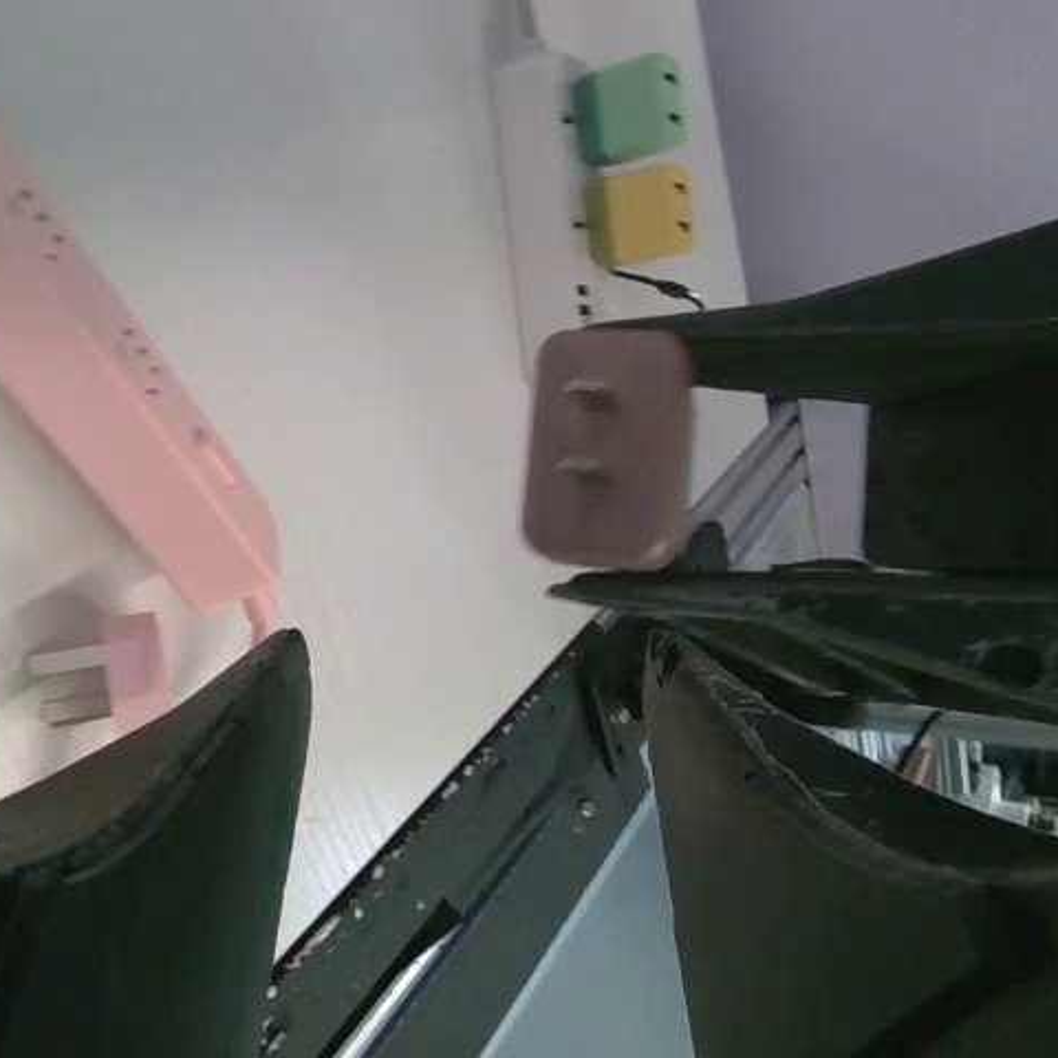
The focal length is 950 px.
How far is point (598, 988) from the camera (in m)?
0.52
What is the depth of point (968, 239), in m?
0.68
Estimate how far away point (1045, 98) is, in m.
0.62
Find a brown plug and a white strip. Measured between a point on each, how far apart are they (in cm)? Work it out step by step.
Brown plug: pixel (609, 441), depth: about 16.4 cm
White strip: pixel (543, 188), depth: about 45.2 cm
Offset in the image plane: about 14.9 cm
Depth offset = 45.2 - 16.4 = 28.8 cm
Distance = sqrt(offset in the image plane^2 + depth offset^2) = sqrt(14.9^2 + 28.8^2) = 32.4 cm
